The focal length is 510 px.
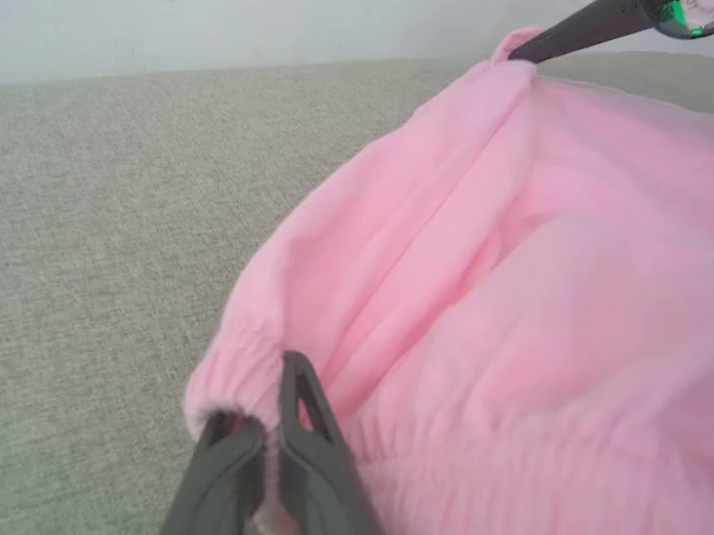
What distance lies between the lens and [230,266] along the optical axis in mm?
158

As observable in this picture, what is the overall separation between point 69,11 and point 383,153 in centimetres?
28.7

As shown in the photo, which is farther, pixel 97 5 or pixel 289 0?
pixel 289 0

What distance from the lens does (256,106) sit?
0.242 metres

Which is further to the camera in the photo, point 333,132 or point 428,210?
point 333,132

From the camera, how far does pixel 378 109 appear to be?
10.33 inches

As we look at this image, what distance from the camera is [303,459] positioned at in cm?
7.1

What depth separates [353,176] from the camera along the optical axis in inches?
6.70

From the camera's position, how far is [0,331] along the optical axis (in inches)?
4.85

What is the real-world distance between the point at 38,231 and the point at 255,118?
0.113 meters

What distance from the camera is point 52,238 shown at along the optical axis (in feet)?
0.498

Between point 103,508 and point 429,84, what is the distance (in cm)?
26.5

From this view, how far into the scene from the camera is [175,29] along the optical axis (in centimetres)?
37.7

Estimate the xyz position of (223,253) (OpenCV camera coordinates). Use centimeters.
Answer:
(-4.4, -0.4, 16.2)

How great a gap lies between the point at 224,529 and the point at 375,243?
0.110 metres

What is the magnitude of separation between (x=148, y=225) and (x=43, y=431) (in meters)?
0.078

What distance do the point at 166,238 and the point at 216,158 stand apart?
0.174 feet

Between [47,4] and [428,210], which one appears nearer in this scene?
[428,210]

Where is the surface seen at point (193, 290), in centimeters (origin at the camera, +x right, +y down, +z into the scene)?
(-4.9, 0.7, 14.8)

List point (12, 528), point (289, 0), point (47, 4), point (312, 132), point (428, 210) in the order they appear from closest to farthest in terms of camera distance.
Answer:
point (12, 528), point (428, 210), point (312, 132), point (47, 4), point (289, 0)

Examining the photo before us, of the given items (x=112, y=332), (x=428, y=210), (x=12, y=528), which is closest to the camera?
(x=12, y=528)

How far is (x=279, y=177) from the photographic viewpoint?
7.82 inches

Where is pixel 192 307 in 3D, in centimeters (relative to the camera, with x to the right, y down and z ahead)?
(-4.8, 1.2, 14.3)
